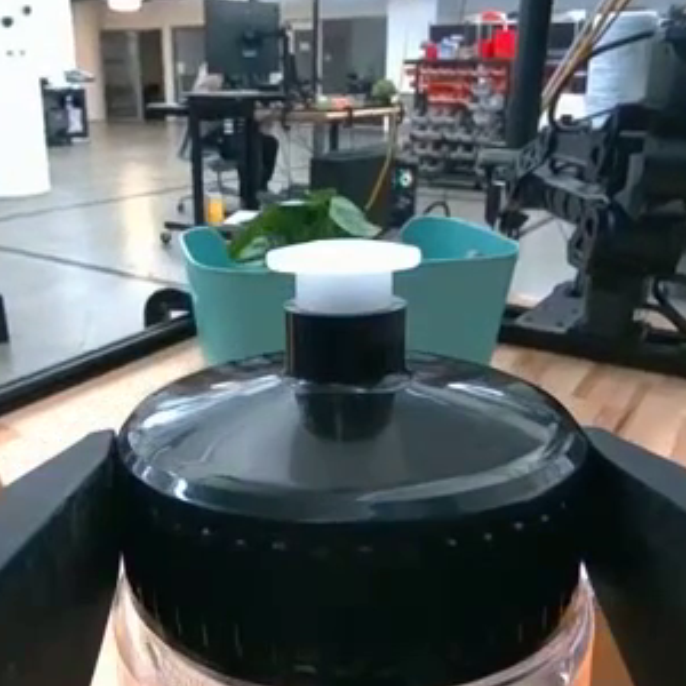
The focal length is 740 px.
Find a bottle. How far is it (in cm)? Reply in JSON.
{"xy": [355, 595], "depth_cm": 7.8}
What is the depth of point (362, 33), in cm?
626.3
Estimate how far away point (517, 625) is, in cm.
8.3
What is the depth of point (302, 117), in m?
5.583
